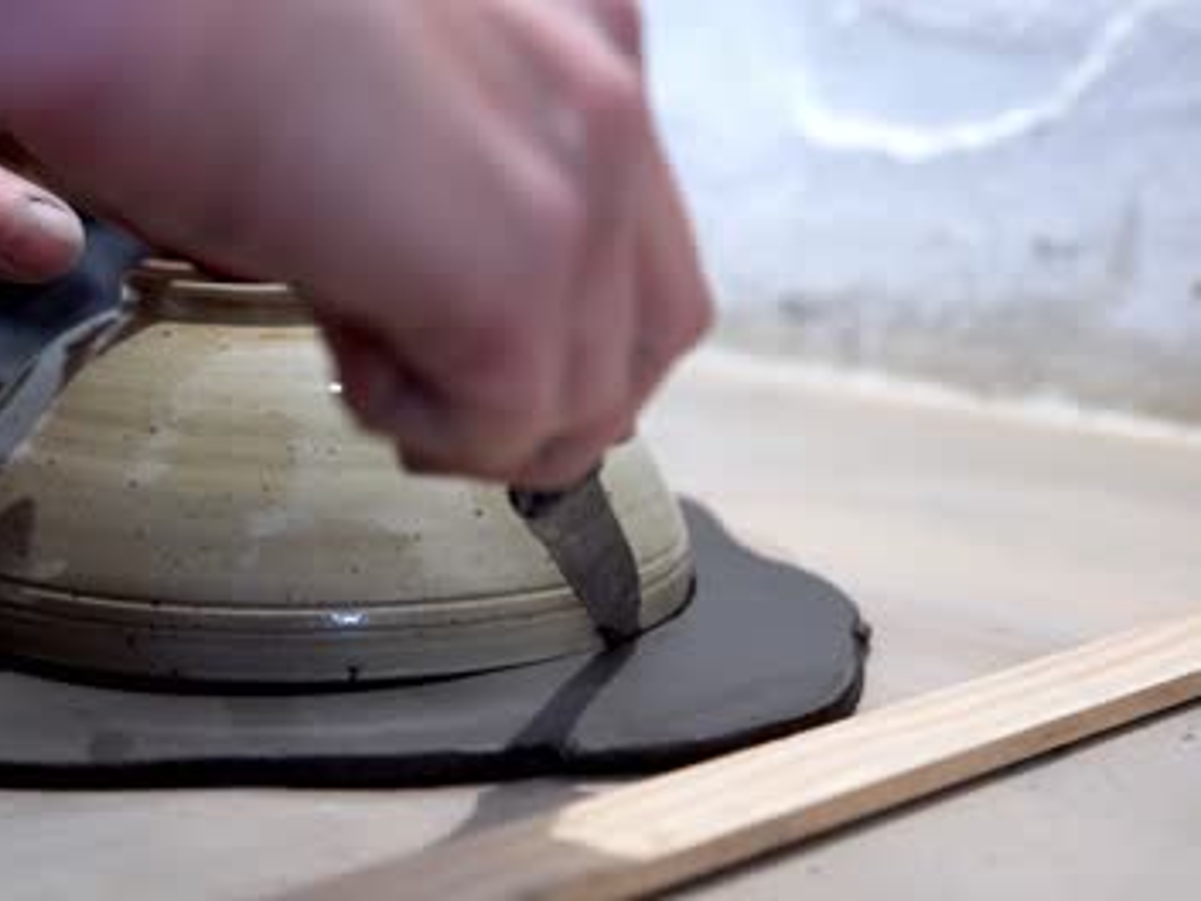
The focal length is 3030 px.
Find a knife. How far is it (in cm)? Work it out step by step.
Position in the image: (588, 551)
Opposite edges: (554, 493), (636, 633)
Size in pixels = √((636 - 554)² + (633 - 493)²) = 162 px
Physical size ≈ 3.3 cm
Depth = focal length × physical size / size in pixels = 3030 × 3.3 / 162 = 61.7 cm
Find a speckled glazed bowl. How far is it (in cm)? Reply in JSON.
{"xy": [243, 517], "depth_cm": 61.6}
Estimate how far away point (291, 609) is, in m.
0.61
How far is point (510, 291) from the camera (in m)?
0.46
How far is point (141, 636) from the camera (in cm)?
61.1
